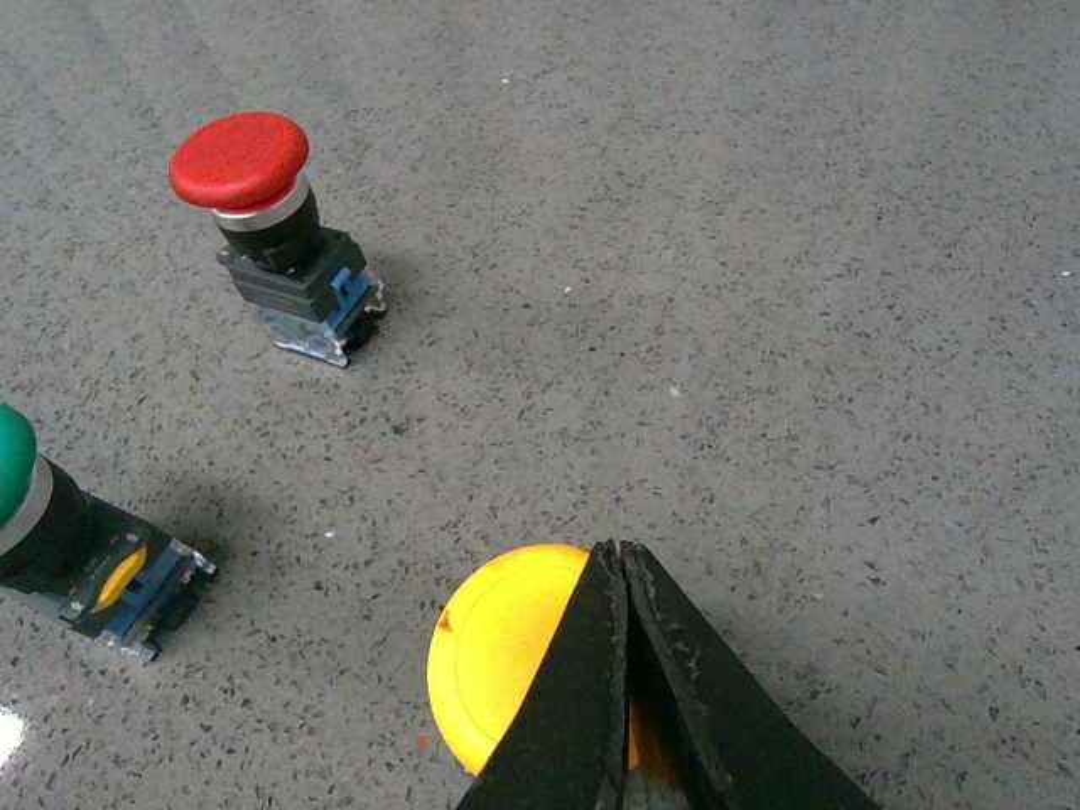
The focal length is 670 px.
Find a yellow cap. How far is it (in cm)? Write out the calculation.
Position in the image: (508, 658)
Edge pixels: (444, 740), (533, 546)
Size in pixels = √((533 − 444)² + (740 − 546)²) = 213 px
Real size ≈ 3.2 cm
Distance from the camera = focal length × real size ÷ size in pixels = 670 × 3.2 ÷ 213 = 10.1 cm
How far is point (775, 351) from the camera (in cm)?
22.2
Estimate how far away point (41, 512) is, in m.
0.140
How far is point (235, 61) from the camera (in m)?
0.365
